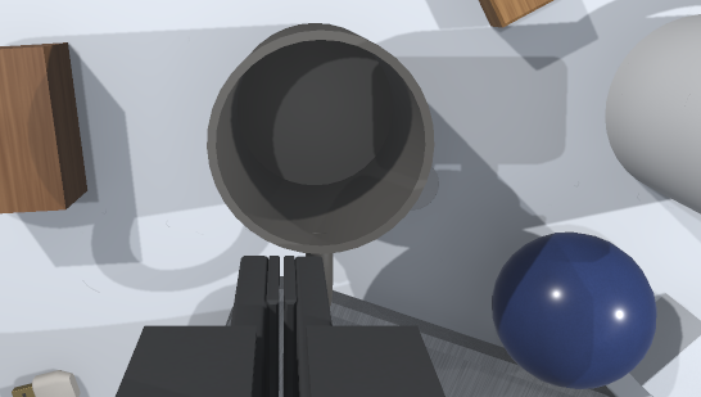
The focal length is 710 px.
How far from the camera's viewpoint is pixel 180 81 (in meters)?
0.32

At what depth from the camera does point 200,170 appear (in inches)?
12.83

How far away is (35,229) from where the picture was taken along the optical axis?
0.33 metres

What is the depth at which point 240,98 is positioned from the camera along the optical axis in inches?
12.38

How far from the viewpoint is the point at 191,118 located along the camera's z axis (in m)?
0.32

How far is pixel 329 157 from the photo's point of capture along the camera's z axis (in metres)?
0.32

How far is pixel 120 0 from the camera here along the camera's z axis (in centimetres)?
30.3

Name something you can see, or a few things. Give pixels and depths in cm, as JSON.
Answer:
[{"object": "plug", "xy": [48, 392], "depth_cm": 34.0}, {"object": "mug", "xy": [320, 141], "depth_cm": 32.2}, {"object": "ball", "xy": [574, 310], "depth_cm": 28.8}, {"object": "block", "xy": [18, 127], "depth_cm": 28.3}]
